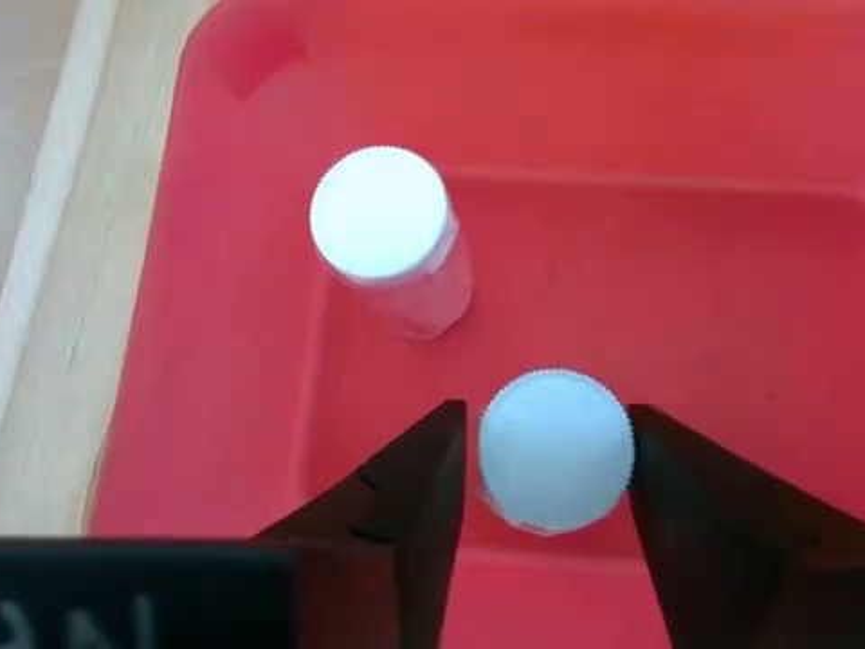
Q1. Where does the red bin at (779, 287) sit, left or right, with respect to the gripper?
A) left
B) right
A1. B) right

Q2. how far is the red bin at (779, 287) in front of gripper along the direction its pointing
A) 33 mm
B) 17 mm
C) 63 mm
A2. C) 63 mm

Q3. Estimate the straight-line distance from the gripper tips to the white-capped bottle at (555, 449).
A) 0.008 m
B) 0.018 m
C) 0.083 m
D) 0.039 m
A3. B) 0.018 m

